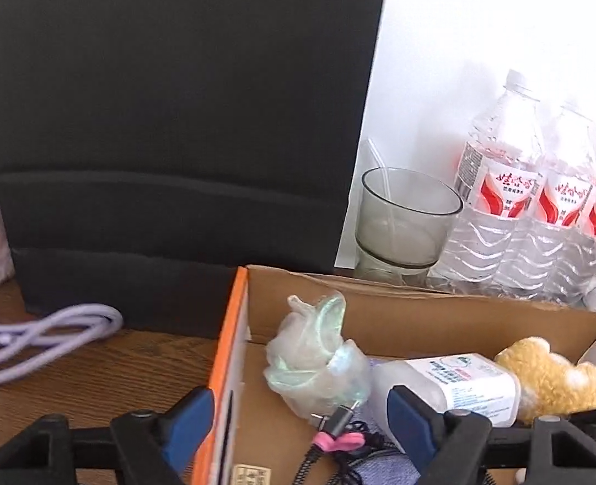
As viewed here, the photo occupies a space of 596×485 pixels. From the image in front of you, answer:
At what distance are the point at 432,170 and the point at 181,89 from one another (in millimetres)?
237

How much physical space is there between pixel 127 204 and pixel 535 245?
1.111 feet

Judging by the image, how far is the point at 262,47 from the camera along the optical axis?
0.667 feet

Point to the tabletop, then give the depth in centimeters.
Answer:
(83, 392), 24.6 centimeters

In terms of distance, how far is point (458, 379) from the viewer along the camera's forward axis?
0.230 m

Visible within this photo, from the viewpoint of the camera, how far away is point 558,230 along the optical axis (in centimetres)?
32.2

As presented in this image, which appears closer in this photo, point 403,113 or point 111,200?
point 111,200

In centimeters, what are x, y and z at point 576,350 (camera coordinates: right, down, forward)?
(25.4, 9.0, 30.3)

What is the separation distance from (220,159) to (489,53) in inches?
9.49

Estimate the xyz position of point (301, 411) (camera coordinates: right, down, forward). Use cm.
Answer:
(0.2, 10.2, 23.6)

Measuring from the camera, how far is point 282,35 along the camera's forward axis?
0.199 metres

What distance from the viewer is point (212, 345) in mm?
301

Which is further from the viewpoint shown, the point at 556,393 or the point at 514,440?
the point at 556,393

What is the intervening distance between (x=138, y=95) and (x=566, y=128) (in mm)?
332

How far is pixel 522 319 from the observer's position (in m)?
0.284

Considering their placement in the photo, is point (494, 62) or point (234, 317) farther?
point (494, 62)

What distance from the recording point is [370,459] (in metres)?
0.219

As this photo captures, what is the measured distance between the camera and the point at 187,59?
209 millimetres
